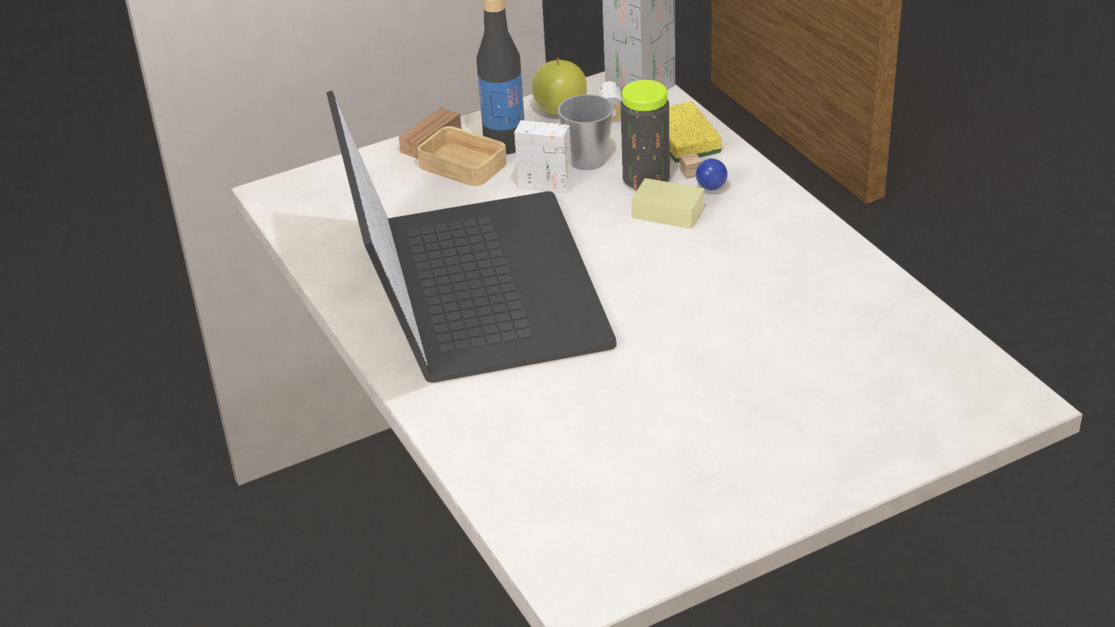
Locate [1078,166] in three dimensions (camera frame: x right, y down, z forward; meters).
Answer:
(1.184, -0.333, 3.772)

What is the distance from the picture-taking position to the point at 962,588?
2787 millimetres

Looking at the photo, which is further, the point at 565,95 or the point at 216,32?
the point at 216,32

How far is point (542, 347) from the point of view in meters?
1.963

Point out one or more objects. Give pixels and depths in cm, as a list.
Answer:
- ball [712, 174]: 220.2 cm
- bottle [499, 77]: 225.1 cm

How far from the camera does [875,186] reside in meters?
3.674

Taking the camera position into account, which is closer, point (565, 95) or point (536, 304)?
point (536, 304)

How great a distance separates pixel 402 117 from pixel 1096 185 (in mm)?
1721

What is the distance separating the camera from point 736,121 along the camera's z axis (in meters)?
3.996

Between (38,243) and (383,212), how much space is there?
183.2cm

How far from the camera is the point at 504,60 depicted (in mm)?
2240

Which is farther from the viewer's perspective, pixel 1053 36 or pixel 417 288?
pixel 1053 36

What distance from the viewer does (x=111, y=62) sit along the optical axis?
14.363 feet

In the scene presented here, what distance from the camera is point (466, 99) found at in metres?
2.853

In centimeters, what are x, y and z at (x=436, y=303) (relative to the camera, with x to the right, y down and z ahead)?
(-14.8, -1.2, 204.0)

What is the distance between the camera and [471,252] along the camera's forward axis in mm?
2123

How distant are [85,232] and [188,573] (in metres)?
1.143

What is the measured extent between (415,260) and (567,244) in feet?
0.639
